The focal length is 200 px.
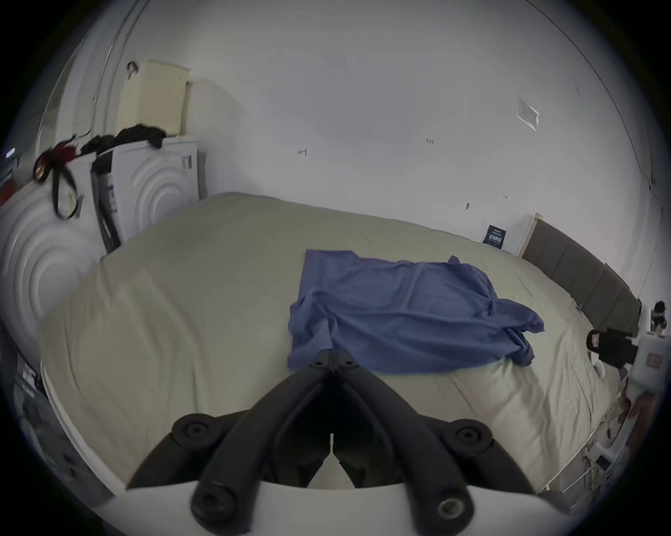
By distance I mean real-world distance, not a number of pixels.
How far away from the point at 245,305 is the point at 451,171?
1.136 metres

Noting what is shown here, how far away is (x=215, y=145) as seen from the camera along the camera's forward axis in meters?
0.877

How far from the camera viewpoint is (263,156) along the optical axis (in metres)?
0.919

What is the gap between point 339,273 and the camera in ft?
1.462

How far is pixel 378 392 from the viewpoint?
0.068m

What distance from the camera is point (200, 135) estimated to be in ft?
2.736

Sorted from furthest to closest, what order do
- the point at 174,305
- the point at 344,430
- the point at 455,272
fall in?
1. the point at 455,272
2. the point at 174,305
3. the point at 344,430

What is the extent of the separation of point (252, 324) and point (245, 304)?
0.051 m

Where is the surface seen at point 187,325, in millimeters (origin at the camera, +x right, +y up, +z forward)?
(-244, -94, 258)

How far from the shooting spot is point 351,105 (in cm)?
76.3

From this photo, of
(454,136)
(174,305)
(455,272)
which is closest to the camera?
(174,305)

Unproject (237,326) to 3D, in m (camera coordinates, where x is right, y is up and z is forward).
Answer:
(-0.159, -0.093, 0.286)

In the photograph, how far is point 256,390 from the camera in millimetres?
208

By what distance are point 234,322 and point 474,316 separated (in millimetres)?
500

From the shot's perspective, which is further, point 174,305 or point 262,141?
point 262,141

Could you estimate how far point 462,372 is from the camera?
264 mm

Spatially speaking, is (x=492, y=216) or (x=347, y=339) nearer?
(x=347, y=339)

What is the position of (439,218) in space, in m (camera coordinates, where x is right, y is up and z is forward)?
(0.596, 0.293, 1.025)

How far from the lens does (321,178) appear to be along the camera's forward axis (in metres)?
0.970

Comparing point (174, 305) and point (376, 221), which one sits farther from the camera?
point (376, 221)

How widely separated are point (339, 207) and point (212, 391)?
100.2 cm

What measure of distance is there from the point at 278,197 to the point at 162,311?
0.907 metres

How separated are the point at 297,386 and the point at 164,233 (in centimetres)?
70.5
